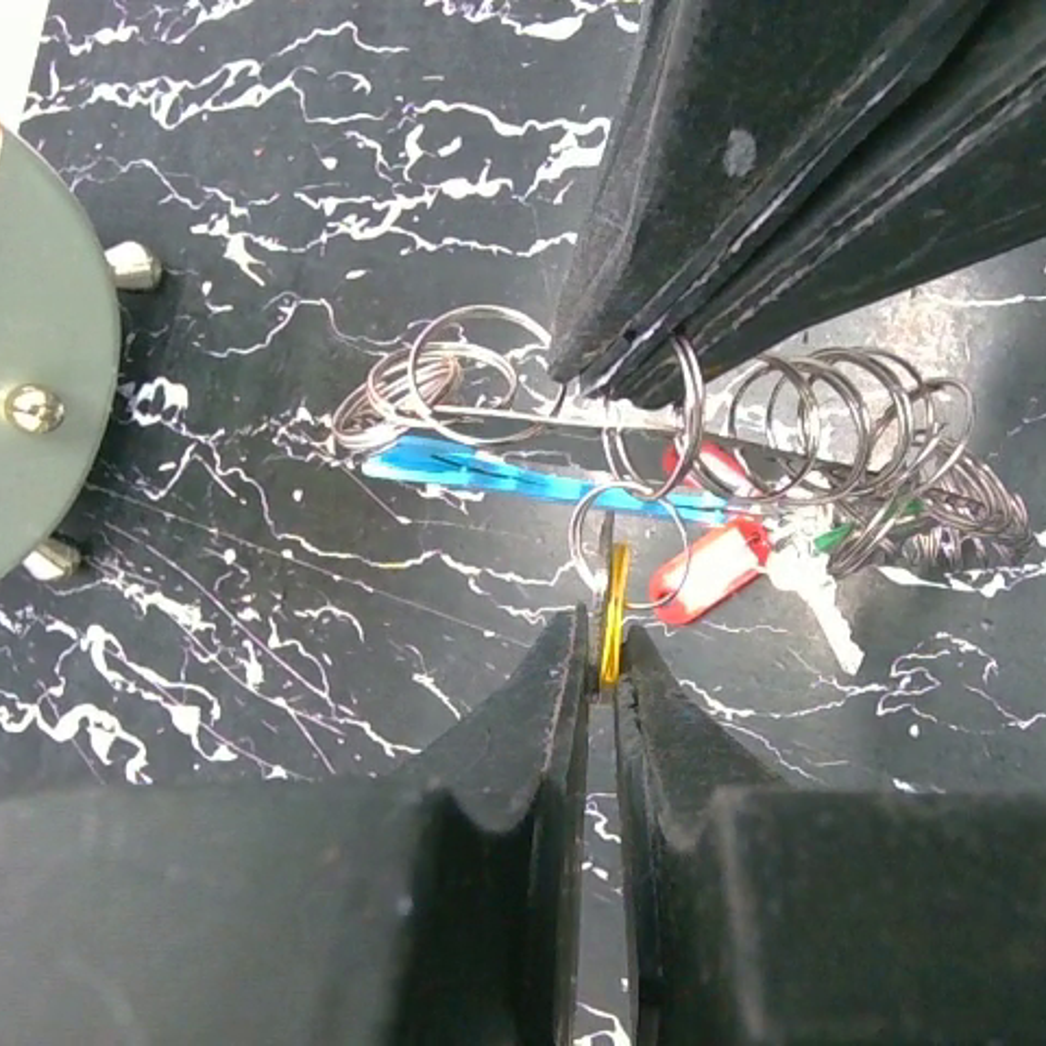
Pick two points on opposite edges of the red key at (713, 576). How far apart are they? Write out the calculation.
Real span ≈ 2.1 cm
Edges: (693, 546), (727, 596)
Apparent span = √((727 − 693)² + (596 − 546)²) = 60 px
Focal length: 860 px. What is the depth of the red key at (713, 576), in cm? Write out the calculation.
Depth = focal length × real span ÷ apparent span = 860 × 2.1 ÷ 60 = 30.1 cm
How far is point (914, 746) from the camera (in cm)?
26.7
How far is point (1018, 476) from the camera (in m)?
0.261
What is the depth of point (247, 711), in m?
0.383
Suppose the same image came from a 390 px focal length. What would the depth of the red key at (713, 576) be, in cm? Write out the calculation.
Depth = focal length × real span ÷ apparent span = 390 × 2.1 ÷ 60 = 13.7 cm
